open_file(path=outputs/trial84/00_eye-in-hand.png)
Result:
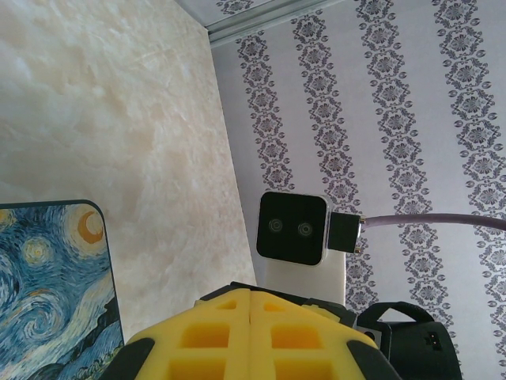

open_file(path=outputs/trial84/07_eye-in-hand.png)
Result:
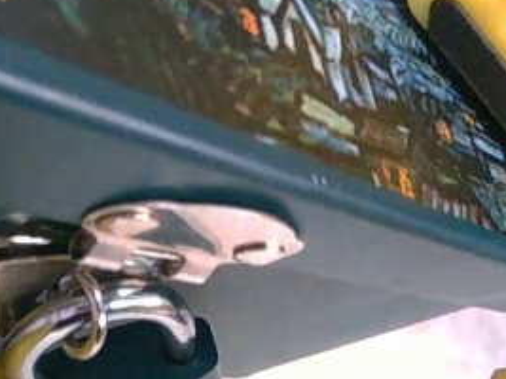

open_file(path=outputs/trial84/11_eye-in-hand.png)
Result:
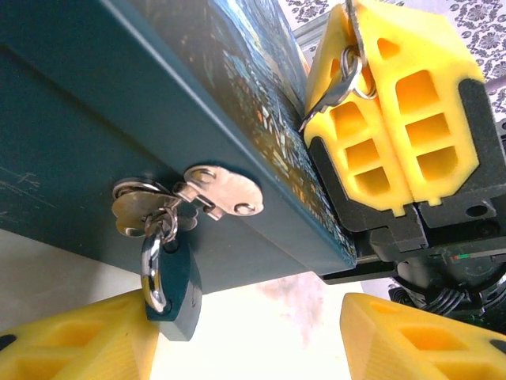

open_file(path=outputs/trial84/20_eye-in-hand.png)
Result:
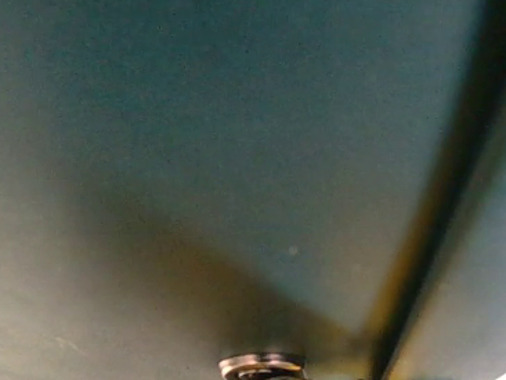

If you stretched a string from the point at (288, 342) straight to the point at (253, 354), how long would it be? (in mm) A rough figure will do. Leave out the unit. 8
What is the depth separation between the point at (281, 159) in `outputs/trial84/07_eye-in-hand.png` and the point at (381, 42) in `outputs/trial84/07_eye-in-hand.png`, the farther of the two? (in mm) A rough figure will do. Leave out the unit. 23
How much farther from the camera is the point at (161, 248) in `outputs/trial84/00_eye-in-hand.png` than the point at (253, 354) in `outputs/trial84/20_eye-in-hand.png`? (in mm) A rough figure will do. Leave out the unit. 296
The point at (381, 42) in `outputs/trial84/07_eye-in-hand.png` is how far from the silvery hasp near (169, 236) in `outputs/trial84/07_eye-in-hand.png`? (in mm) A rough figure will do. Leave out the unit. 36
